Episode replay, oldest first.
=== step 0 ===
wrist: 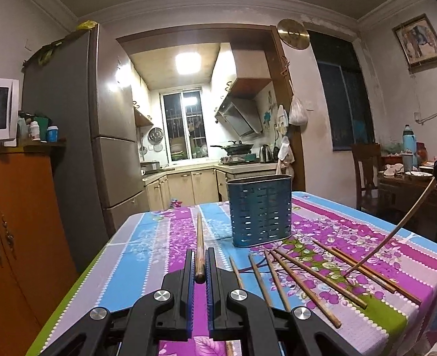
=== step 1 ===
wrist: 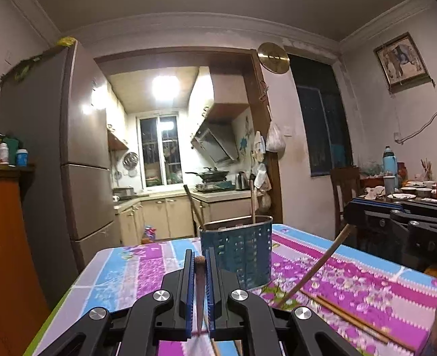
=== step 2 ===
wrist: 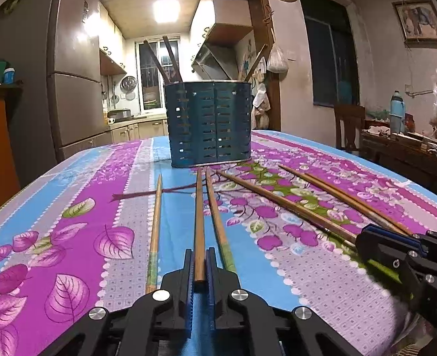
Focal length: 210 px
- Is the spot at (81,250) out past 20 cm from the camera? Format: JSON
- {"result": false}
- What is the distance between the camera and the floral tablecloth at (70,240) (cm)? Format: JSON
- {"result_cm": 14.8}
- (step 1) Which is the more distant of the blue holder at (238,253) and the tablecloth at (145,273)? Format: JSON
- {"result": "tablecloth"}
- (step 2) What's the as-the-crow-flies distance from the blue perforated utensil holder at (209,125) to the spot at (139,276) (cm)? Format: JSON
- {"result_cm": 25.9}
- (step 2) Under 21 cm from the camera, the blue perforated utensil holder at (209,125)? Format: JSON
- {"result": false}
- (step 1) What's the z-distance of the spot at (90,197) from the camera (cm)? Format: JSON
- {"result_cm": 91.7}
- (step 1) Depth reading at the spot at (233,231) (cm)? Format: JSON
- {"result_cm": 35.8}
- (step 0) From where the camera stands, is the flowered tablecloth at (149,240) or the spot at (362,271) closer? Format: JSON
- {"result": "spot at (362,271)"}
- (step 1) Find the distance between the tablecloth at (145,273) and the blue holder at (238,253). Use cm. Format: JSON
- {"result_cm": 27.5}
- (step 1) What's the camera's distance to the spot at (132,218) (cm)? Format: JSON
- {"result_cm": 217.1}
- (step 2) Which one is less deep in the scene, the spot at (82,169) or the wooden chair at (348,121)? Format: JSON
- {"result": "spot at (82,169)"}
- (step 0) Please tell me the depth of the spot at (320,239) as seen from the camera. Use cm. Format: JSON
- {"result_cm": 41.4}
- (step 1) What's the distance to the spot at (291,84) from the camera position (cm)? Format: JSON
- {"result_cm": 178.8}
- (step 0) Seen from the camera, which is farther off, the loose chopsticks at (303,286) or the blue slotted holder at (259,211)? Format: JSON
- {"result": "blue slotted holder"}
